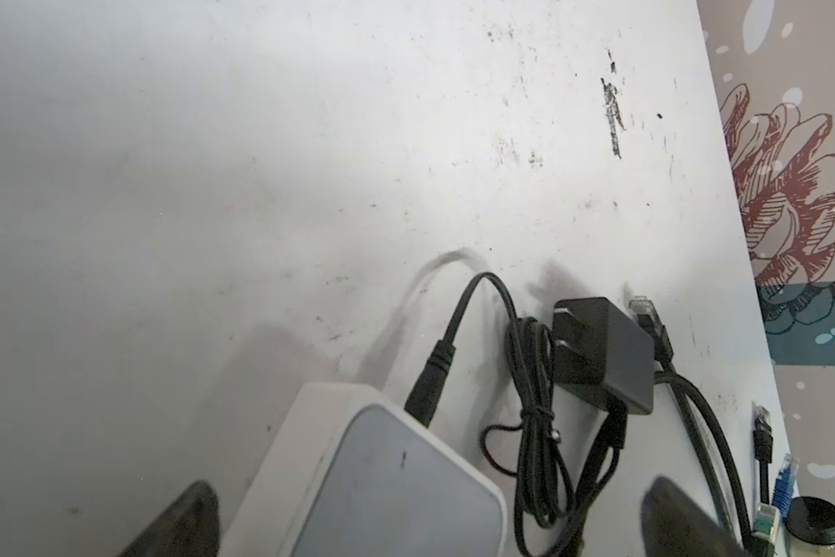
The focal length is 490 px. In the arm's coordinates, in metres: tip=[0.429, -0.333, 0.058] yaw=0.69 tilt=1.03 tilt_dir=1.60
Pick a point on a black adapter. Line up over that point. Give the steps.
Black adapter: at (603, 347)
Where the gripper would land: (356, 487)
Gap right in the picture: about 0.121 m
Gap up in the picture: about 0.031 m
Picture right, in the arm's axes = (cos(yaw), sin(yaw)) = (cos(0.69), sin(0.69)) = (0.771, 0.637)
Picture up, in the arm's axes = (-sin(yaw), cos(yaw)) = (-0.637, 0.771)
Move = gap right * picture right + gap up * picture up = 0.121 * (0.771, 0.637) + 0.031 * (-0.637, 0.771) = (0.074, 0.101) m
Goal = tip + move = (0.429, -0.333) + (0.074, 0.101) = (0.503, -0.232) m
Length of the move = sqrt(0.074^2 + 0.101^2) = 0.125 m
Lined up before moving (within 0.02 m)? 0.125 >= 0.02, so no
